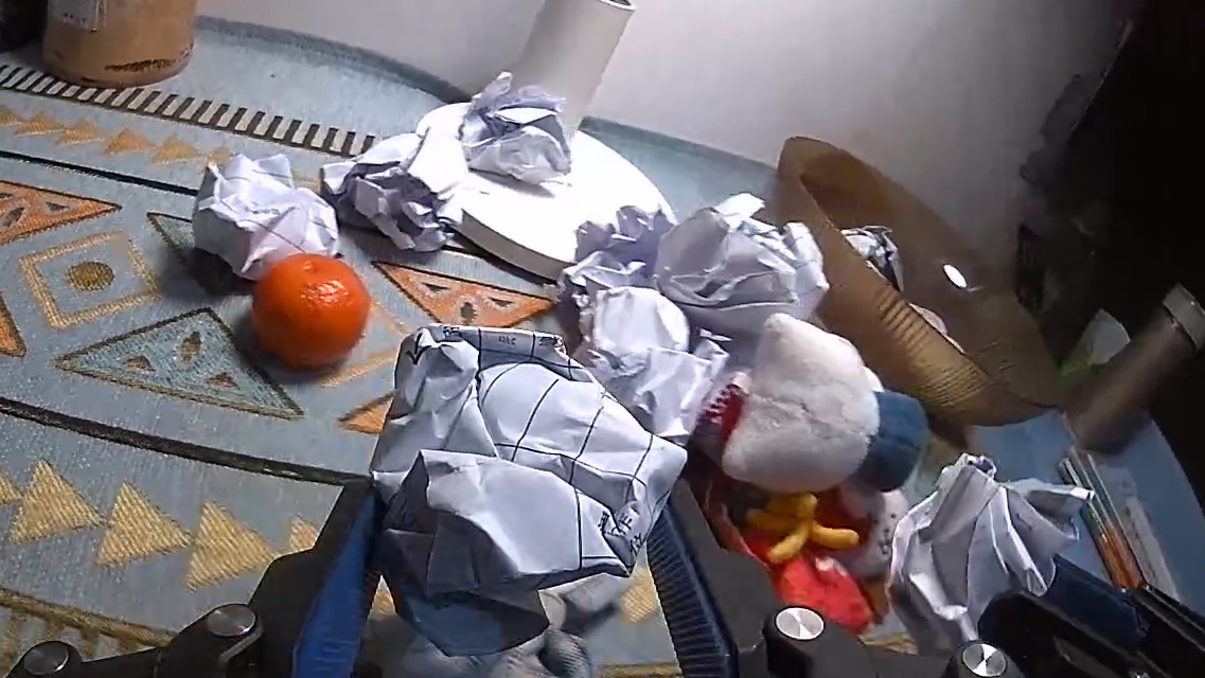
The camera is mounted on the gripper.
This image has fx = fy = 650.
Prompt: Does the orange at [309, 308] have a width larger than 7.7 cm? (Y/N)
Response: N

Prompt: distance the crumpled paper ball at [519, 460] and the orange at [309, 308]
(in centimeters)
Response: ~12.1 cm

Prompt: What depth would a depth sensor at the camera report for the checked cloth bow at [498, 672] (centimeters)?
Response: ~15.1 cm

